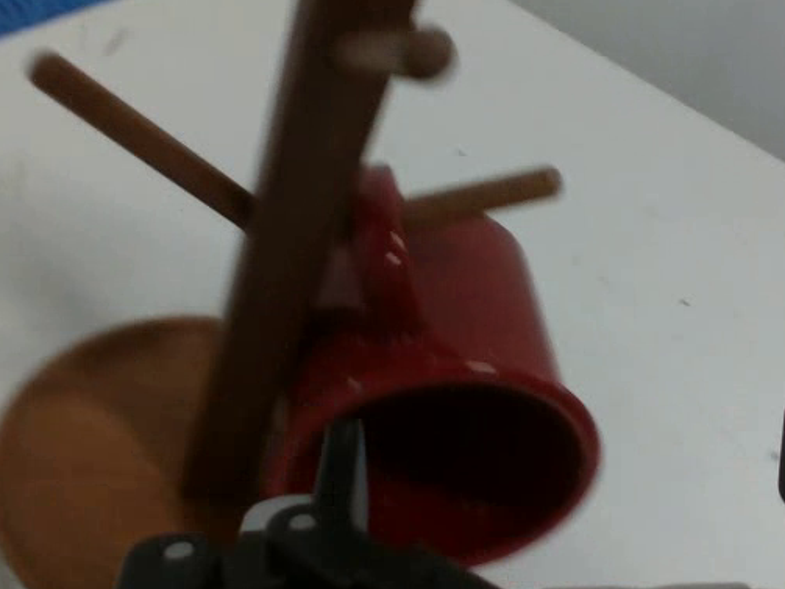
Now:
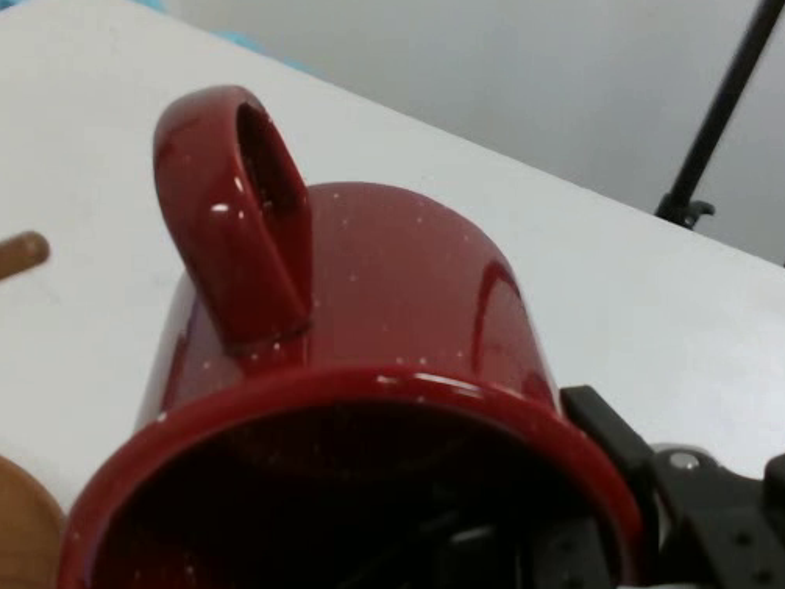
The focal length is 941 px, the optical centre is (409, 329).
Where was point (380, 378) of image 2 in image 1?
moved
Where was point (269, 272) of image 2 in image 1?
moved
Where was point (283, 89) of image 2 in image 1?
[556, 50]
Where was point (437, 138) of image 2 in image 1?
[703, 123]
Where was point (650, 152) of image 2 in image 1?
out of view
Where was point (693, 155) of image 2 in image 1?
out of view
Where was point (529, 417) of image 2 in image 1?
moved
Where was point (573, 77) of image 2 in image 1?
out of view
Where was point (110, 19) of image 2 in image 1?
out of view
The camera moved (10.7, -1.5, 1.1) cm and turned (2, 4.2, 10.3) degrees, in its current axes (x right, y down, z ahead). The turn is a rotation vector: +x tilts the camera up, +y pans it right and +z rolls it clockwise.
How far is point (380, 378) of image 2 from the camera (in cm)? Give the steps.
Same point in image 1: it moved, so can't triangulate
Depth by eye ≈ 12.6 cm
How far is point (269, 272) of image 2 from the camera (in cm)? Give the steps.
Same point in image 1: it moved, so can't triangulate
Depth by eye ≈ 13.1 cm
